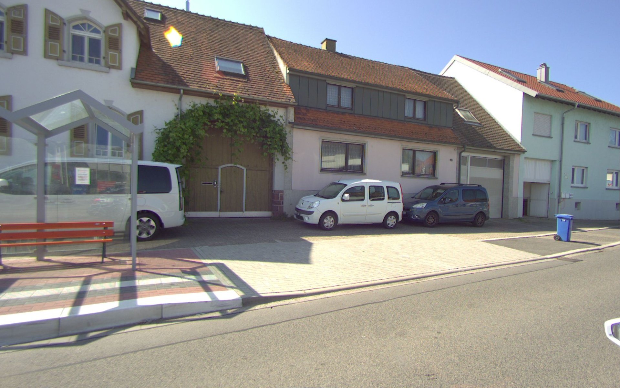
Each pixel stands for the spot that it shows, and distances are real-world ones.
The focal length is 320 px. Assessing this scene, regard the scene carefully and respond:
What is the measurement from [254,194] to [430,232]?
6793 millimetres

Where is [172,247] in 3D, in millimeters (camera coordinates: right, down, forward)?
(-3201, 1123, 7278)

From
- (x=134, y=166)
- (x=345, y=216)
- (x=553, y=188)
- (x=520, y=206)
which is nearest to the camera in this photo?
(x=134, y=166)

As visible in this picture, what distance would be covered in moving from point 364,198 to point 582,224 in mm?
13358

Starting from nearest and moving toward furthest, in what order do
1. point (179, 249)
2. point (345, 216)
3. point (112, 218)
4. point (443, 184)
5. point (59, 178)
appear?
point (59, 178) < point (179, 249) < point (112, 218) < point (345, 216) < point (443, 184)

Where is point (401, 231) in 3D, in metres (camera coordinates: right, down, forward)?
(3.16, 1.19, 11.30)

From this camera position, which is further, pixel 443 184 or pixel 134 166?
pixel 443 184

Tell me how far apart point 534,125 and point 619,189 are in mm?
10799

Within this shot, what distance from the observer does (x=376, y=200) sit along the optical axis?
11907 millimetres

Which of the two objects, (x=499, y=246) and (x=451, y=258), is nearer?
(x=451, y=258)

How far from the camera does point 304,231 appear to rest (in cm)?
1028

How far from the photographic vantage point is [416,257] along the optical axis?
746 centimetres

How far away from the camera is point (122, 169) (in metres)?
6.53

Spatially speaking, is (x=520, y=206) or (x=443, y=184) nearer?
(x=443, y=184)

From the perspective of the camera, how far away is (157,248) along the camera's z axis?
23.4ft

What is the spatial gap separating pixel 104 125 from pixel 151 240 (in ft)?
9.56

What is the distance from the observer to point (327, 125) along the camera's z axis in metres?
13.3

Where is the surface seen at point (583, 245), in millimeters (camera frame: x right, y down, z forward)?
(8689, 1509, 10197)

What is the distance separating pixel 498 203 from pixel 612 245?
8244mm

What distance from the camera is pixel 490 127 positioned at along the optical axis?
19.0 m

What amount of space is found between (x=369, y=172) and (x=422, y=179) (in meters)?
3.18

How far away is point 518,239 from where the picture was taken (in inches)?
424

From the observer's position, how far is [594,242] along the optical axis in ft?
36.3
